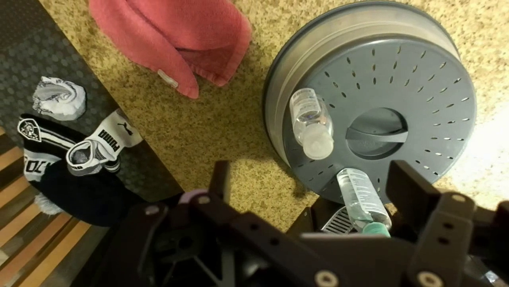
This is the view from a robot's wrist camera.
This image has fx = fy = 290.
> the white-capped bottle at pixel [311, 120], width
1.3 inches
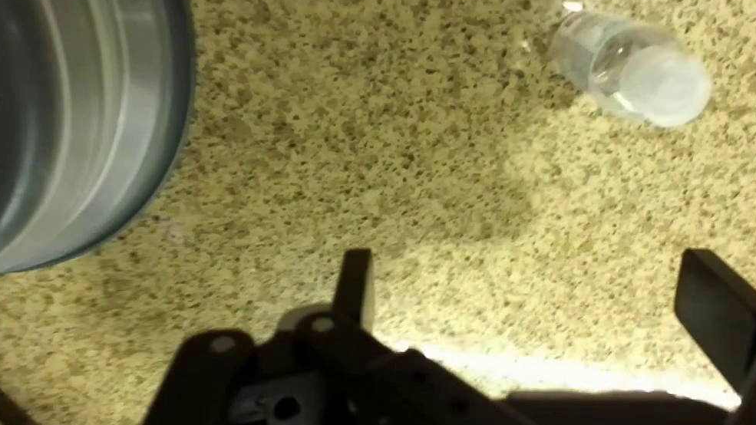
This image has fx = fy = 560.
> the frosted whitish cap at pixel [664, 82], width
1.1 inches
